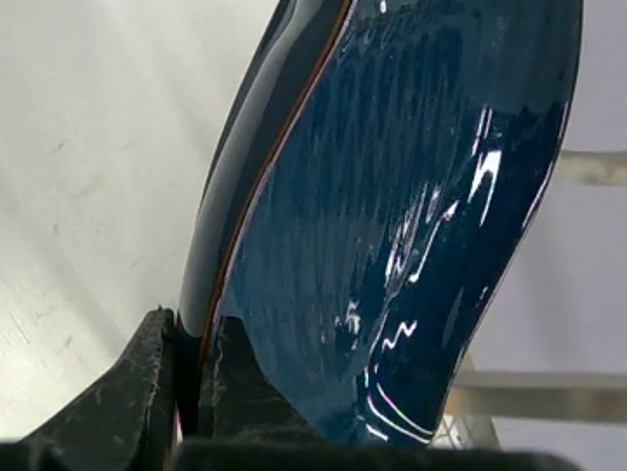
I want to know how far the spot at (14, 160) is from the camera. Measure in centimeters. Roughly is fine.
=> Approximately 36 cm.
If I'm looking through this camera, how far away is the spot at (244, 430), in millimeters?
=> Depth: 83 mm.
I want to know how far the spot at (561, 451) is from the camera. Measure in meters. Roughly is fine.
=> Looks like 0.82 m.
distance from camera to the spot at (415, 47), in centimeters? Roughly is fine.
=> Depth: 16 cm.
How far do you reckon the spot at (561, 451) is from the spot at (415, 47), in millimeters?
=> ~763 mm
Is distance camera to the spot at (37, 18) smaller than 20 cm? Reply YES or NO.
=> NO
